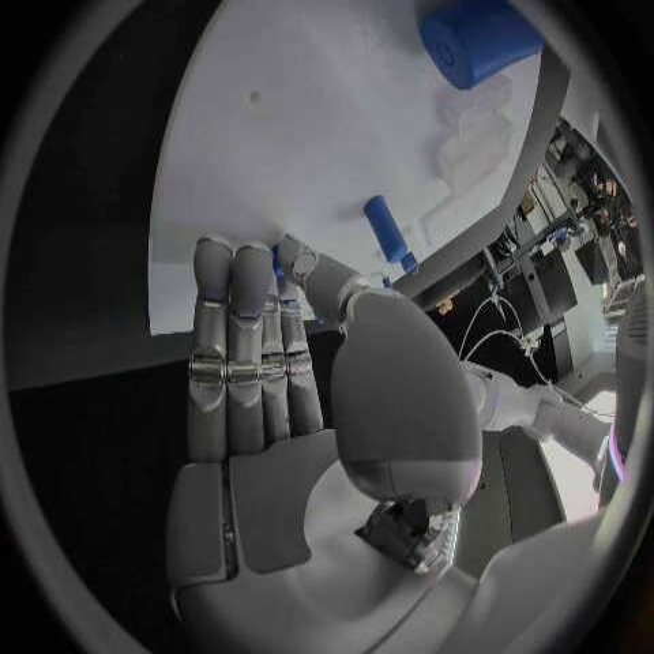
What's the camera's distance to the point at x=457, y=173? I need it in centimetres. 12.2
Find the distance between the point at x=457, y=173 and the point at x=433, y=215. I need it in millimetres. 57
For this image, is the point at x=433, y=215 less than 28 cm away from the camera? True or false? True.
